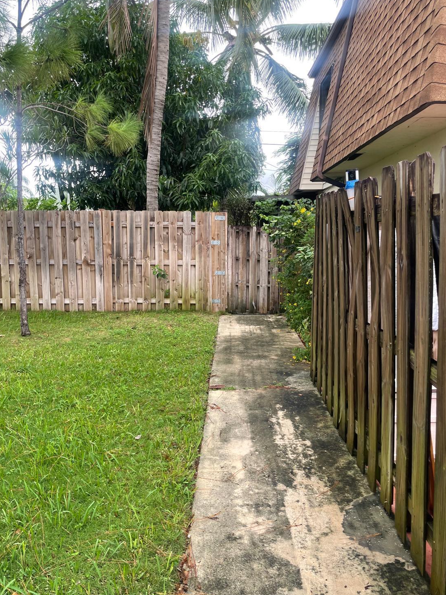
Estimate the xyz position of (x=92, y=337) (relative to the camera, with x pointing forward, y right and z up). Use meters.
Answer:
(6.71, -1.90, -0.58)

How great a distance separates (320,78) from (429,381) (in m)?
8.43

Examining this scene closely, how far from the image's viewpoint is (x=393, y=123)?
3891 mm

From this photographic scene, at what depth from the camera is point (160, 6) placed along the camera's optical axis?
9.65 meters

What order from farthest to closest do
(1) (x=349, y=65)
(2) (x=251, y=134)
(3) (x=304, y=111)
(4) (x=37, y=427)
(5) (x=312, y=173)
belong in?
(3) (x=304, y=111) > (2) (x=251, y=134) > (5) (x=312, y=173) > (1) (x=349, y=65) > (4) (x=37, y=427)

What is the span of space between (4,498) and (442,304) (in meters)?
2.41

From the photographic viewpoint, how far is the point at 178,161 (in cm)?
1253

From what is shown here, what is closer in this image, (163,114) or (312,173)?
(312,173)

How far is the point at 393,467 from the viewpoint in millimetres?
2440

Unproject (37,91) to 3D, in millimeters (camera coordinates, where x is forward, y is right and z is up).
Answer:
(9607, -3912, 4348)

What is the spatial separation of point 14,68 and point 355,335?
17.8 feet

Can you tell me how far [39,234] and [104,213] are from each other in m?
1.32

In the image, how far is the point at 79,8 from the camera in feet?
34.2

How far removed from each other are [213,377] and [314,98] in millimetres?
6974

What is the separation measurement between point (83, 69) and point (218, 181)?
14.1ft

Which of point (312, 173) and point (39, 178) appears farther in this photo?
point (39, 178)

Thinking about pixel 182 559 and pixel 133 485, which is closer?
pixel 182 559

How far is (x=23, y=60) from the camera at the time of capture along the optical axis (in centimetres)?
577

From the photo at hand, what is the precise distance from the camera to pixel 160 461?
9.67 feet

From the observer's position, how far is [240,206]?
12.1m

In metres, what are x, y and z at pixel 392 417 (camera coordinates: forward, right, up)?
(2.39, 0.87, -0.61)

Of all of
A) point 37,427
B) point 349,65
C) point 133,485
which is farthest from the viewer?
point 349,65

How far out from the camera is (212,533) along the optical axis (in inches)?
89.3
